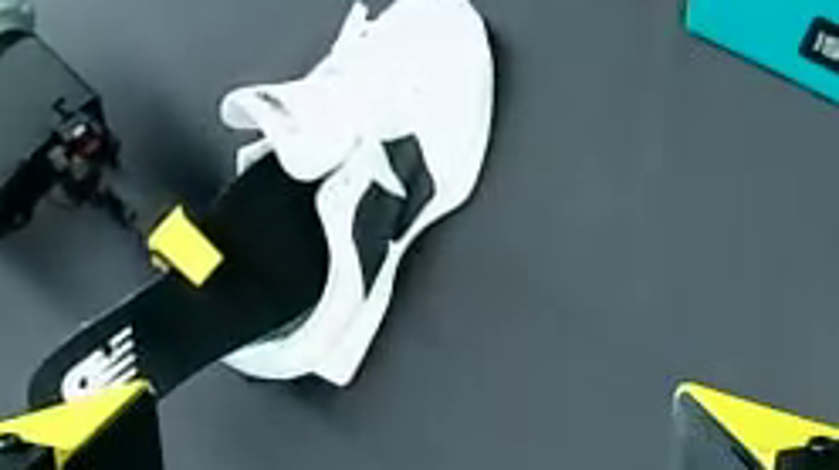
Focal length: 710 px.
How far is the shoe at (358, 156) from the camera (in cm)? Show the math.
Actual span: about 23.5 cm
Endpoints: (354, 6), (364, 358)
Span in the image = sqrt((364 - 354)^2 + (358 - 6)^2) = 352 px
Depth = focal length * actual span / span in the image = 710 * 23.5 / 352 = 47.4 cm
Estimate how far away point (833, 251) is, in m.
0.407
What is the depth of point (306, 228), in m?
0.416
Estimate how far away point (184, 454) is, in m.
0.491
